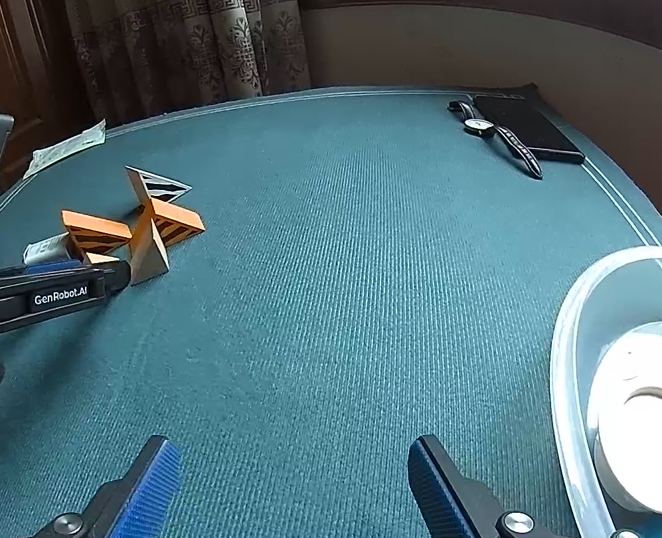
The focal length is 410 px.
**Question:** Find the distance between the point at (299, 82) and the camera.
**Answer:** The point at (299, 82) lies at roughly 76.8 cm from the camera.

**Question:** How much depth separates the point at (449, 147) from the point at (115, 51)?
**Answer:** The depth gap between the point at (449, 147) and the farther point at (115, 51) is 42.0 cm.

**Question:** I need to know which of the point at (386, 100) and the point at (516, 471) is farther from the camera.
**Answer:** Of the point at (386, 100) and the point at (516, 471), the camera is farther from the point at (386, 100).

**Question:** Along the viewing direction, how far away is the point at (388, 128)?
**Answer:** The point at (388, 128) lies at roughly 40.7 cm from the camera.

**Question:** Estimate how far from the lens the point at (237, 529) is.
**Answer:** The estimated depth of the point at (237, 529) from the camera is 12.9 cm.

